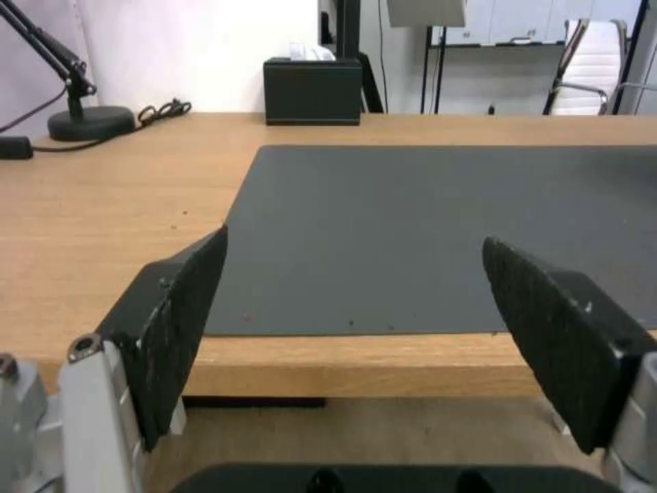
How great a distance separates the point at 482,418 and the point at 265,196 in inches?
41.97

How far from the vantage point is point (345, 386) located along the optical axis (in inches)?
8.88

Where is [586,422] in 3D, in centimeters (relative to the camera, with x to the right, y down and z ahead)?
(6.3, 3.2, 8.0)

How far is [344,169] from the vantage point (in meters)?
0.485

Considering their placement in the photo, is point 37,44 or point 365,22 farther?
point 365,22

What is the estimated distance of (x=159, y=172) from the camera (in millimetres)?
485

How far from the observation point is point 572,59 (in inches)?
86.09

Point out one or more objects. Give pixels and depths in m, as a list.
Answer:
- mat (439, 226): 0.352 m

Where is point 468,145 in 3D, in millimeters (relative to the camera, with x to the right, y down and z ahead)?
(254, -138, 595)

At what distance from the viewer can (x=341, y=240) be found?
328mm

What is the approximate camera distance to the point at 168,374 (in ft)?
0.283

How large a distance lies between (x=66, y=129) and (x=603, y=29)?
2.970 metres

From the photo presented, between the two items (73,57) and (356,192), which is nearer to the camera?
(356,192)

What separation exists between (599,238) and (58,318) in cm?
48.8

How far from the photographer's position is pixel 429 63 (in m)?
2.809

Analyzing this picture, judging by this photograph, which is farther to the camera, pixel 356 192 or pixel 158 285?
pixel 356 192

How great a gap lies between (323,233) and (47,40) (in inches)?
24.39

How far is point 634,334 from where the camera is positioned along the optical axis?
2.96 inches
